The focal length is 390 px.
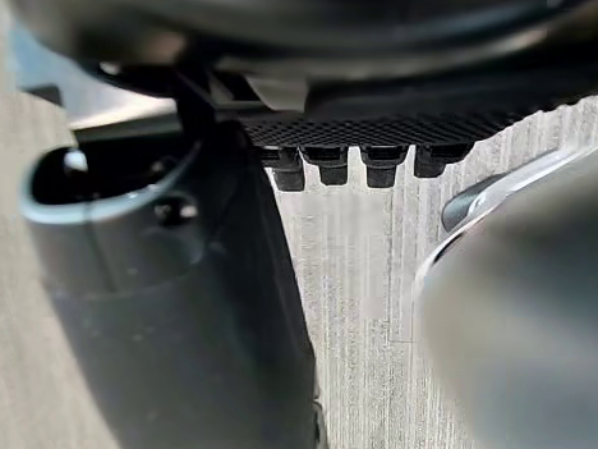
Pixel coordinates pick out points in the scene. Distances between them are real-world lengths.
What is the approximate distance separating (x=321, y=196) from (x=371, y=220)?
0.304 ft

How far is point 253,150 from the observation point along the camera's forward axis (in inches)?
2.83

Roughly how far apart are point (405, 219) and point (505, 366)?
49.7 centimetres

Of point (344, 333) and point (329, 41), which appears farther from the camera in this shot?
point (344, 333)

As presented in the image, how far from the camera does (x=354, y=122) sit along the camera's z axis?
7.0cm

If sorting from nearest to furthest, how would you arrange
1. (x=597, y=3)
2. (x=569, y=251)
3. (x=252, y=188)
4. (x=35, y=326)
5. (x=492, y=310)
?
(x=597, y=3)
(x=252, y=188)
(x=569, y=251)
(x=492, y=310)
(x=35, y=326)

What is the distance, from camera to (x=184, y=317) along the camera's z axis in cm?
5.5

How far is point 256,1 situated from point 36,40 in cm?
2.8

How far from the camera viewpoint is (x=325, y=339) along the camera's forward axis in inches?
27.44

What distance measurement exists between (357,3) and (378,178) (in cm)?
10.3

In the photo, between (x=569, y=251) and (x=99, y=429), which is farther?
(x=99, y=429)

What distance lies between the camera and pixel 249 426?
0.211 ft

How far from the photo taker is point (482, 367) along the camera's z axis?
14.8 centimetres

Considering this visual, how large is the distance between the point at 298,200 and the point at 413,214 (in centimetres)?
19.4

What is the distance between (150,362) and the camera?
0.057 metres

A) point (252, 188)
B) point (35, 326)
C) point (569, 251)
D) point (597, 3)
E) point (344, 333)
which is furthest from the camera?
point (35, 326)

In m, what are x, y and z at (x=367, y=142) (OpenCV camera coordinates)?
(0.016, -0.019, 0.090)

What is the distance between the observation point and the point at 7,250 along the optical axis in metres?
0.824

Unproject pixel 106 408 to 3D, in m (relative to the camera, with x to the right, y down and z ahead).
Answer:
(-0.030, 0.029, 0.062)

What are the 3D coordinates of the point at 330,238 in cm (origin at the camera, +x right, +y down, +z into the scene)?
(5.4, 2.5, 66.0)

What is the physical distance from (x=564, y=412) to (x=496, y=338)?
35 millimetres

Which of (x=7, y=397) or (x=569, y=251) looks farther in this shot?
(x=7, y=397)

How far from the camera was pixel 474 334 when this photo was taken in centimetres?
15.3
